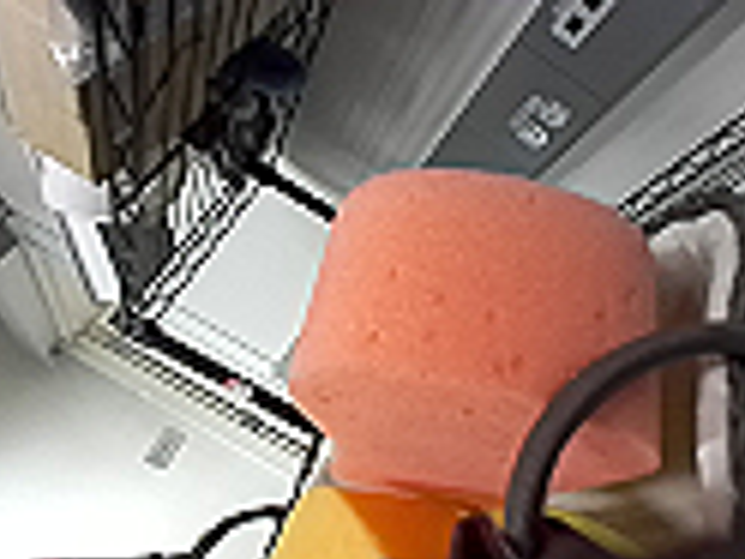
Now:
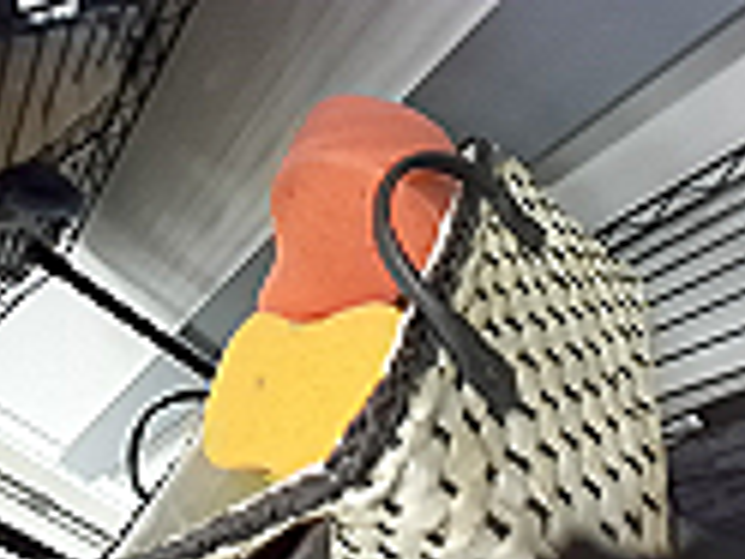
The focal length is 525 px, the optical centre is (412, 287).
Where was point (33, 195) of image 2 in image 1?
[267, 70]
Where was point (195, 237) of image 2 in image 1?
[387, 127]
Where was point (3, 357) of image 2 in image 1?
[220, 281]
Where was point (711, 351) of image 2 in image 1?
out of view
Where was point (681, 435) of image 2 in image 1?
out of view
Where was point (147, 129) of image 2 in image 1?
[339, 12]
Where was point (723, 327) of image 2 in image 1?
out of view
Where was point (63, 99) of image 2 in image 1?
out of view
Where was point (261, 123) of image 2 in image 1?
out of view
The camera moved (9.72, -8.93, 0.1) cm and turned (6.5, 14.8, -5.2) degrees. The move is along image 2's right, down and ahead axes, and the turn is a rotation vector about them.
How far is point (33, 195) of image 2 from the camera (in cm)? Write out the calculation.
In image 1: (267, 70)
Lens distortion: small
Corrected for the turn = (267, 70) rotated by (-6.5, -14.8, 5.2) degrees = (137, 99)
Parallax in x = 137 - 33 = 104 px
Pixels from centre = 137 - 412 = -275 px
Depth = (focal length * move right - pixels from centre * move ahead) / parallax = (525 * 9.72 - (-275) * 0.1) / 104 = (5103 - (-27.5)) / 104 = 5130.5 / 104 = 49.3 cm
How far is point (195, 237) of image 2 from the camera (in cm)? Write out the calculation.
In image 1: (387, 127)
Lens distortion: small
Corrected for the turn = (387, 127) rotated by (-6.5, -14.8, 5.2) degrees = (262, 177)
Parallax in x = 262 - 195 = 67 px
Pixels from centre = 262 - 412 = -150 px
Depth = (focal length * move right - pixels from centre * move ahead) / parallax = (525 * 9.72 - (-150) * 0.1) / 67 = (5103 - (-15)) / 67 = 5118 / 67 = 76.4 cm
